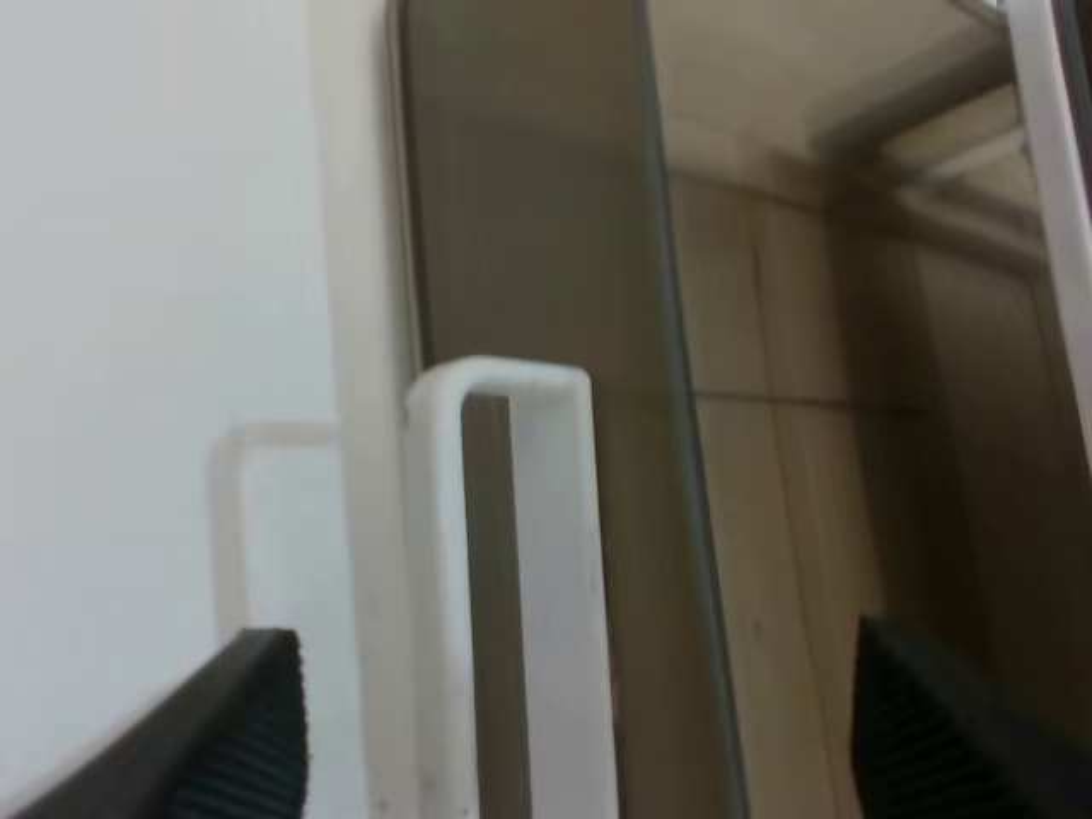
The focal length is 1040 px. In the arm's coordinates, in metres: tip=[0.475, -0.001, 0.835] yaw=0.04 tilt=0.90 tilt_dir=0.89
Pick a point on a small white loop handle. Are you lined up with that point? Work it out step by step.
Small white loop handle: pixel (512, 580)
Spot straight below the gripper: (133, 666)
Error right in the picture ≈ 0.088 m
Error up in the picture ≈ 0.021 m
Picture right, in the arm's axes = (cos(yaw), sin(yaw)) = (cos(0.04), sin(0.04)) = (0.999, 0.040)
Picture up, in the arm's axes = (-sin(yaw), cos(yaw)) = (-0.040, 0.999)
Move = error right * picture right + error up * picture up = 0.088 * (0.999, 0.040) + 0.021 * (-0.040, 0.999) = (0.087, 0.024) m
Target = tip + move = (0.475, -0.001) + (0.087, 0.024) = (0.562, 0.023) m
Distance to move = sqrt(0.087^2 + 0.024^2) = 0.090 m
Lined up (within 0.02 m)? 0.090 >= 0.02, so no
